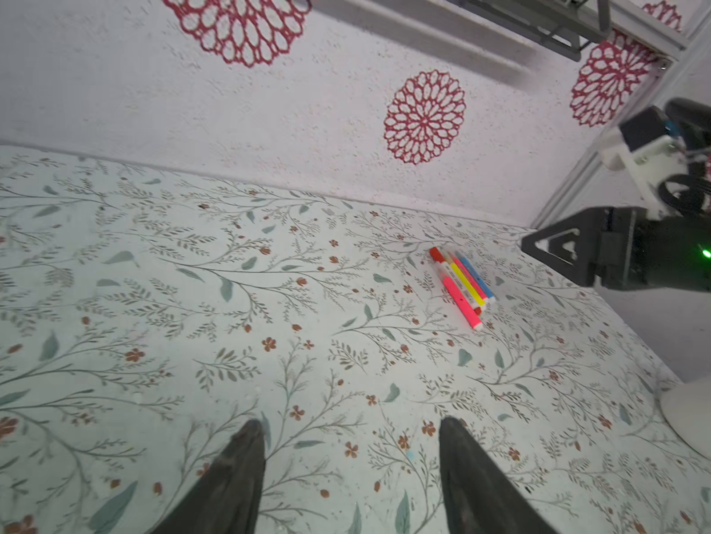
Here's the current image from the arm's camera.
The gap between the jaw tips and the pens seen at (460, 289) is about 44.2 cm.
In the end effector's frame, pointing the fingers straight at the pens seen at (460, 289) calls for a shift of 18.1 cm right and 17.2 cm down.
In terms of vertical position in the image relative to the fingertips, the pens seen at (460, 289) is further up.
